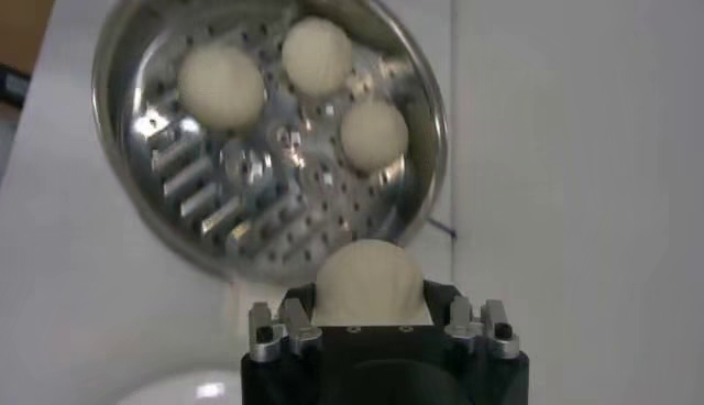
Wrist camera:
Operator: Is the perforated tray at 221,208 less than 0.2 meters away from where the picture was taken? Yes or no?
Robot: No.
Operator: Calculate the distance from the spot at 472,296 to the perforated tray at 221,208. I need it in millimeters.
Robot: 402
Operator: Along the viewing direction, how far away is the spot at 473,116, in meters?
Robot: 0.635
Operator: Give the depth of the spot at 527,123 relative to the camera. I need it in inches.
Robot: 21.1
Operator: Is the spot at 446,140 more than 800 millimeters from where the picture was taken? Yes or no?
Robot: No.
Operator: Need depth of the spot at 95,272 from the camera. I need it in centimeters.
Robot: 40.5
